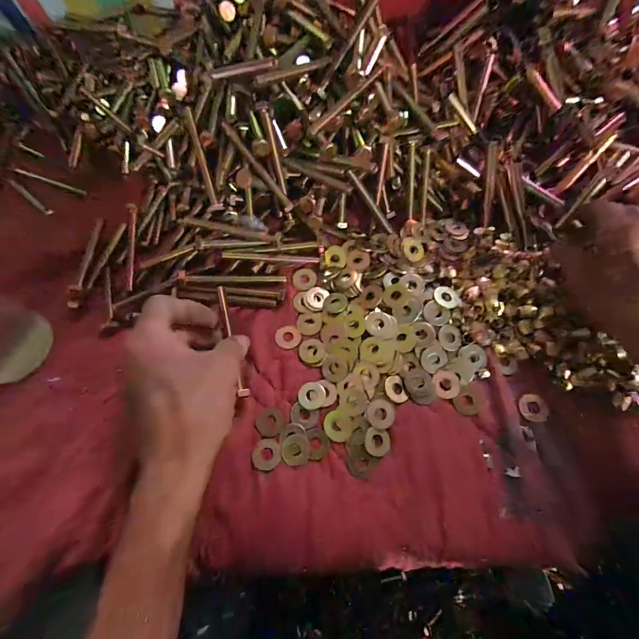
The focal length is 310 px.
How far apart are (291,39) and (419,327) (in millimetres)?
317

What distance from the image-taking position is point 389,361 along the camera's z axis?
11.38 inches

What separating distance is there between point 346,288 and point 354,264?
0.094 feet

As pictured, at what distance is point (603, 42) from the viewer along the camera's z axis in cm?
30.7

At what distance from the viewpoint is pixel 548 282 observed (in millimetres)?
307

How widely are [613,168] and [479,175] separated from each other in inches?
4.64

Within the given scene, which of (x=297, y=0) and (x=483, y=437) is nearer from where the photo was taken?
(x=483, y=437)

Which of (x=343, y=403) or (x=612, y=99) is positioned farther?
(x=612, y=99)

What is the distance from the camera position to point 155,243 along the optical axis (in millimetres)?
353

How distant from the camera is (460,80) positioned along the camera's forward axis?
0.348 m

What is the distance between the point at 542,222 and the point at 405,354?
0.213m

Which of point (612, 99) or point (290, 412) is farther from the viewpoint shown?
point (612, 99)

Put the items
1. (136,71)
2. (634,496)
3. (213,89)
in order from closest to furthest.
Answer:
(634,496)
(213,89)
(136,71)

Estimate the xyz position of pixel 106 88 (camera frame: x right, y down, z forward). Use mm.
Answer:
(-263, -286, 388)

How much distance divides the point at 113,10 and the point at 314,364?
0.540 m

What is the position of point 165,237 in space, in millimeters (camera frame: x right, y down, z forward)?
(-177, -95, 360)

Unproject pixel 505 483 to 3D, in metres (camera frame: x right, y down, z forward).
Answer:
(0.150, 0.132, 0.254)

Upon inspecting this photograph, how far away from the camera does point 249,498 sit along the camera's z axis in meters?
0.250

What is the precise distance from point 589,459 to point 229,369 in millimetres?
316

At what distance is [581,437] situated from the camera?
278 millimetres

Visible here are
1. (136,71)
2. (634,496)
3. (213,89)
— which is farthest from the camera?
(136,71)

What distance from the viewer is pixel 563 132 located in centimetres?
32.3

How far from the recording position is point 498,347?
294 millimetres
